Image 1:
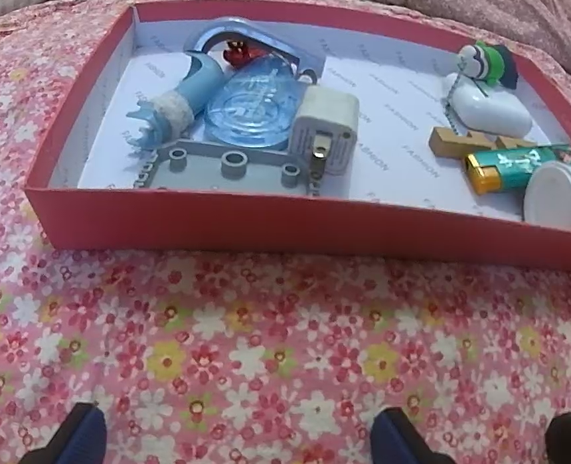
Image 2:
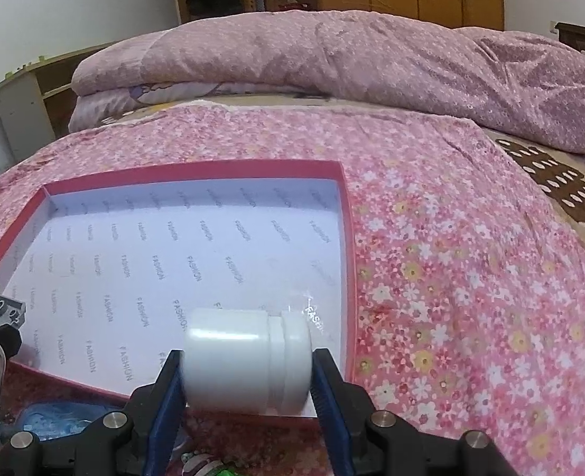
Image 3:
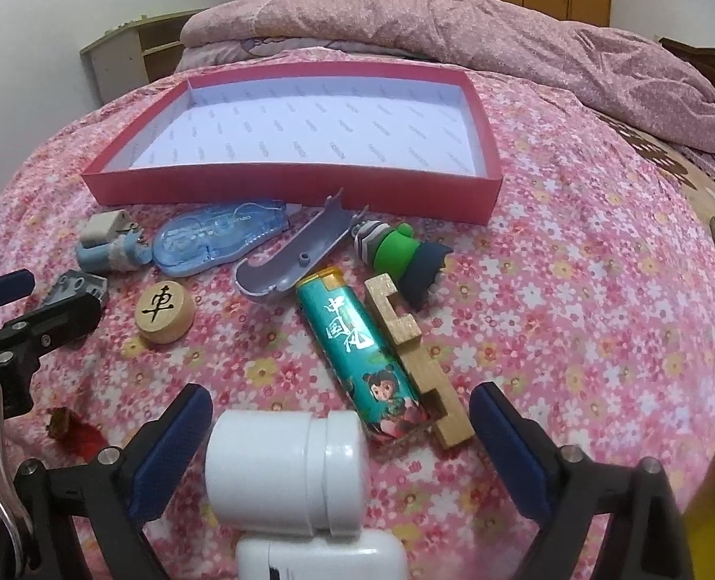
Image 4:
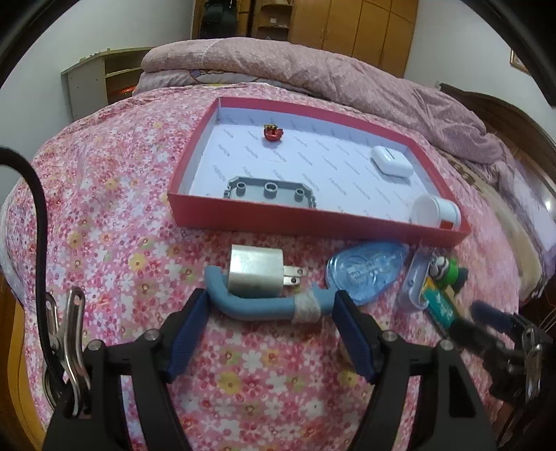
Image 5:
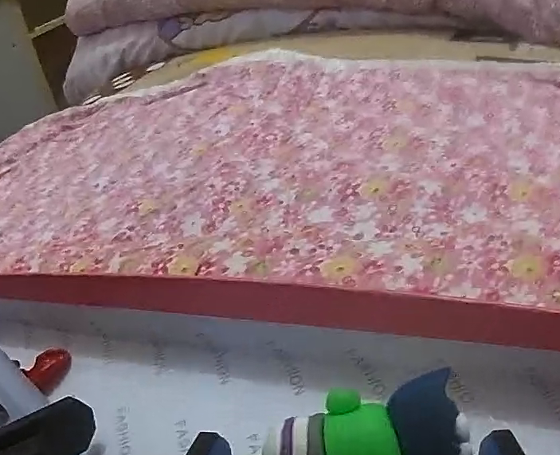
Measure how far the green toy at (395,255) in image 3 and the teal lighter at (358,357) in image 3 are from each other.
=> About 47 mm
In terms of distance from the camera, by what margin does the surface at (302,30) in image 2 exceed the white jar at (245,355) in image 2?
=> About 531 mm
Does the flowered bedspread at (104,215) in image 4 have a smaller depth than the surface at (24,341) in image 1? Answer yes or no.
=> No
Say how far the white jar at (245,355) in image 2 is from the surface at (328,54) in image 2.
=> About 677 mm
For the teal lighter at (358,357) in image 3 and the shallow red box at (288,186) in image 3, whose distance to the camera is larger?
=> The shallow red box
